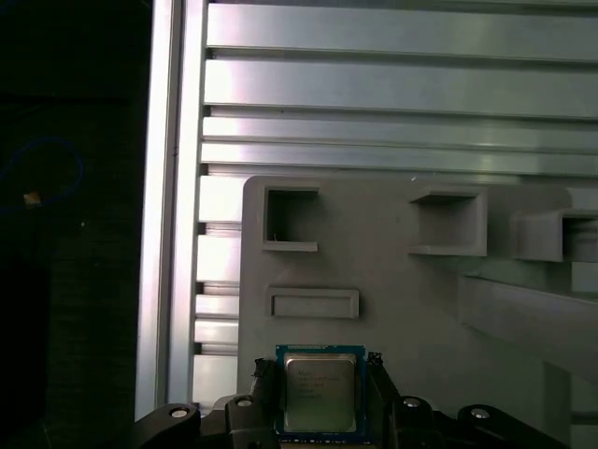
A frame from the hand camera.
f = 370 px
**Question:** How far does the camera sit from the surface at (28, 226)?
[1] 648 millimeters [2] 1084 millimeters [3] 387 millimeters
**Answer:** 2

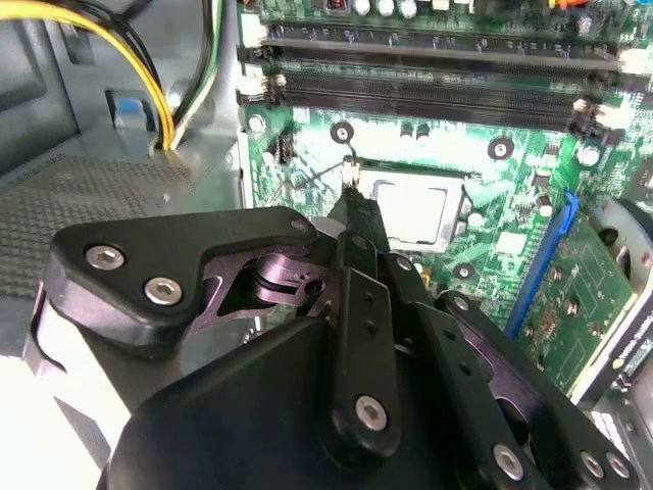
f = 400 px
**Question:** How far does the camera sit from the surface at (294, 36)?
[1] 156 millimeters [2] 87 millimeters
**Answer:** 1

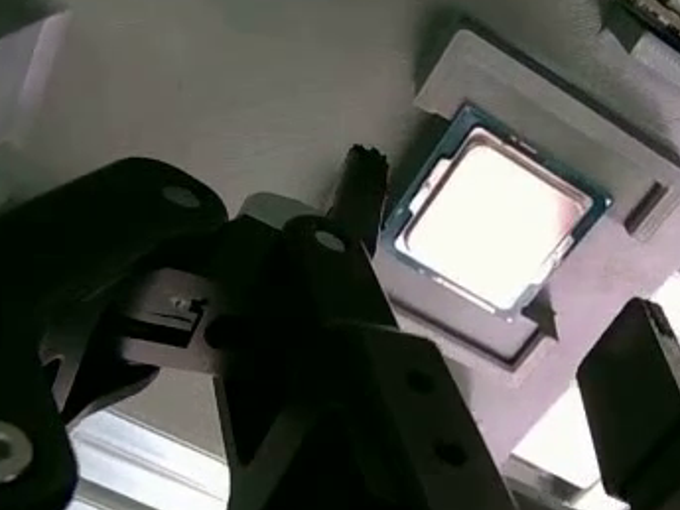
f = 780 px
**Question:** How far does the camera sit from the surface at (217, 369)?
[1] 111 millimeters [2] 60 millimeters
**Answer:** 1

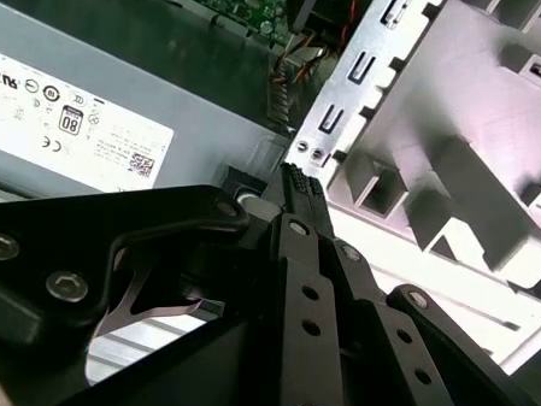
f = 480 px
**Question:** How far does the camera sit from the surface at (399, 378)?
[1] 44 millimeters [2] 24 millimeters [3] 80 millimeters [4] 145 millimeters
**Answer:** 3

